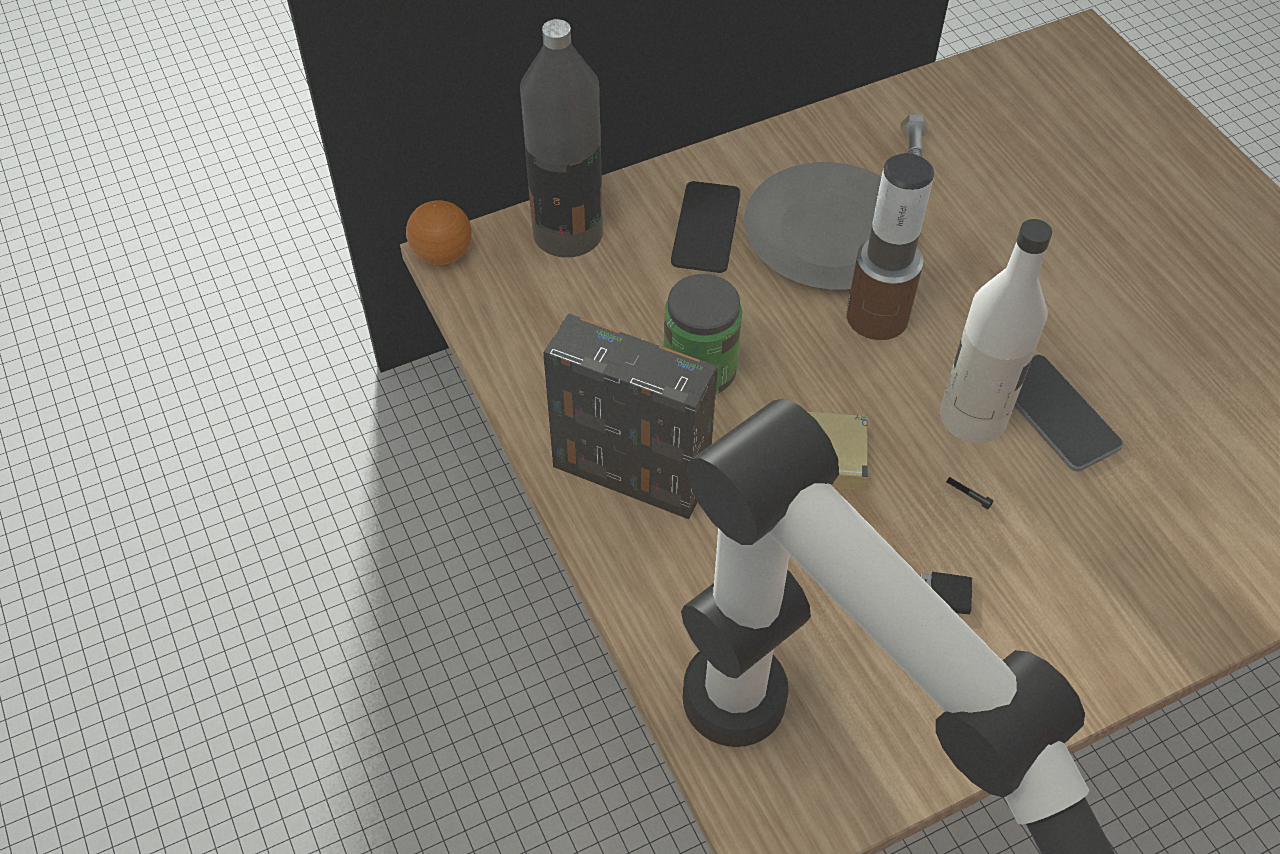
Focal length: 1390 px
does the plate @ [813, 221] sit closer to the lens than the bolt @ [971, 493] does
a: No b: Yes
a

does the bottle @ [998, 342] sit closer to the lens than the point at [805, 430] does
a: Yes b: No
b

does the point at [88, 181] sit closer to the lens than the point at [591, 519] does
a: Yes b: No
b

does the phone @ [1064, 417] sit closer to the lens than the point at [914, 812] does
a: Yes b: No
b

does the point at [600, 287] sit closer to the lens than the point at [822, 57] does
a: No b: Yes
b

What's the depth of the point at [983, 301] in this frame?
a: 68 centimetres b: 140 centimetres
b

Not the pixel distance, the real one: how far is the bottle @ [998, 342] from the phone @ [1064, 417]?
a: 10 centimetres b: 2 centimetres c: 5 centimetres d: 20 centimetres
d

